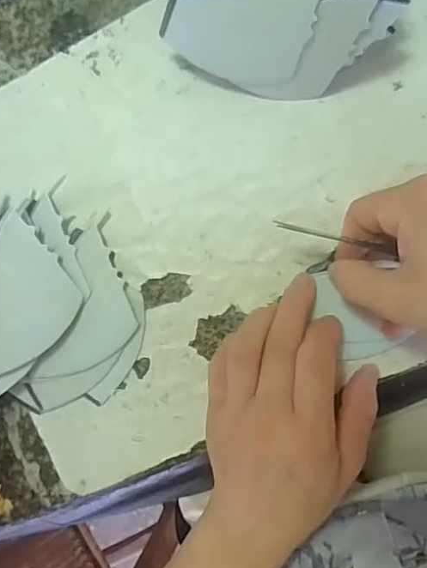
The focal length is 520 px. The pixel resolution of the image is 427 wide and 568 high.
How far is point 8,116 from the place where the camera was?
0.325m

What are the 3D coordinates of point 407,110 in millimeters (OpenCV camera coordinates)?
(109, -98, 291)

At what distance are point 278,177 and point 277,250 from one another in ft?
0.141

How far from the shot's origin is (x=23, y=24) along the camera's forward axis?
1.043ft

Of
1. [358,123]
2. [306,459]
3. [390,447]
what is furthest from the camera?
[390,447]

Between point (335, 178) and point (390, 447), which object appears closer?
point (335, 178)

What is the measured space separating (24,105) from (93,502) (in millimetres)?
342

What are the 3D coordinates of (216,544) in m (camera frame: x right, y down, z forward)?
(0.002, 0.144, 0.289)

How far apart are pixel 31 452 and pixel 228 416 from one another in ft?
0.464

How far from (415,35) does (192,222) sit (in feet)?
0.535

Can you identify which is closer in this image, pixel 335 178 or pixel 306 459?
pixel 306 459

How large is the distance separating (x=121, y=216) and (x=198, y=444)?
0.481 feet

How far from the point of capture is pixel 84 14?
313mm

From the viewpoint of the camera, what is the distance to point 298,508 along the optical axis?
10.84 inches

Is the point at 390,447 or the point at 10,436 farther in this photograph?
the point at 390,447

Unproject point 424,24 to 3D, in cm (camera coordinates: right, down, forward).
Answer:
(11.8, -14.4, 28.8)

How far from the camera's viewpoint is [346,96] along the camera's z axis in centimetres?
29.4

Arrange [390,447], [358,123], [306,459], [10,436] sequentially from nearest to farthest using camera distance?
1. [306,459]
2. [358,123]
3. [10,436]
4. [390,447]

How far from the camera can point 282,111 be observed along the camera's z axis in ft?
0.982

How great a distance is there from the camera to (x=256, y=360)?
10.91 inches

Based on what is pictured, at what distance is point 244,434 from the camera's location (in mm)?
273

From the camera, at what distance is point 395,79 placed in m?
0.290

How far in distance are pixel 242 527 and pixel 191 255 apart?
15.5 centimetres
